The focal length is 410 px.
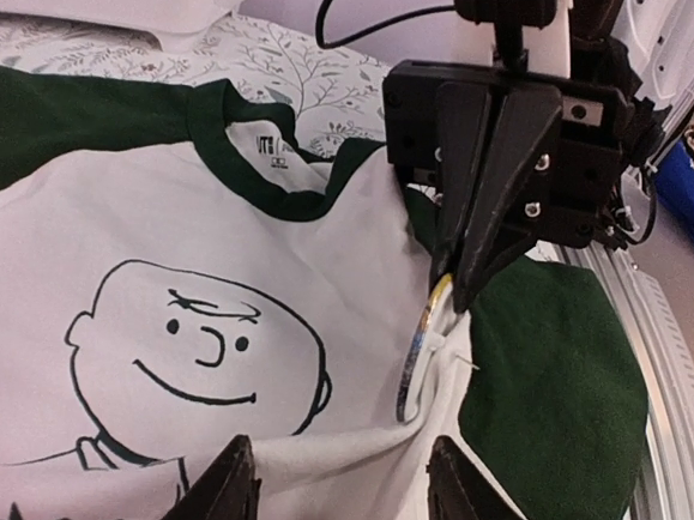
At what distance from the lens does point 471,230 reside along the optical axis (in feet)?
0.357

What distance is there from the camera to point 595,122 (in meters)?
0.136

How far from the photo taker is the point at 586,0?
0.151 m

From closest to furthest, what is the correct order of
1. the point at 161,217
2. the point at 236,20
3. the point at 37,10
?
1. the point at 161,217
2. the point at 37,10
3. the point at 236,20

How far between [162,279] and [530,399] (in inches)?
7.40

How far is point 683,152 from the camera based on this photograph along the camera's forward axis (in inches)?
21.49

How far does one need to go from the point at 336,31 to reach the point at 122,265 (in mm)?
505

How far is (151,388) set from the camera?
0.445 feet

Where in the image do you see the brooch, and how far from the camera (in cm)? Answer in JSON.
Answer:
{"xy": [421, 354], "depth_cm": 10.3}

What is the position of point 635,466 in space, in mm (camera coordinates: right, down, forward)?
(163, 118, 171)

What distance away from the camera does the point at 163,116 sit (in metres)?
0.246

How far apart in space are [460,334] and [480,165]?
5.2 cm

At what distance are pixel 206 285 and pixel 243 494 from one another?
10.6cm

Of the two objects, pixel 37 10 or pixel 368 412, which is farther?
pixel 37 10

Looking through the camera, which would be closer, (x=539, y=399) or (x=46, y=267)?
(x=46, y=267)

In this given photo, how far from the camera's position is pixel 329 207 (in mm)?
211

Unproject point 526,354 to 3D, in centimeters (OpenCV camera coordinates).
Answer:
(10.1, 5.3, 21.1)

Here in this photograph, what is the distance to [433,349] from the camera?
10.6 cm
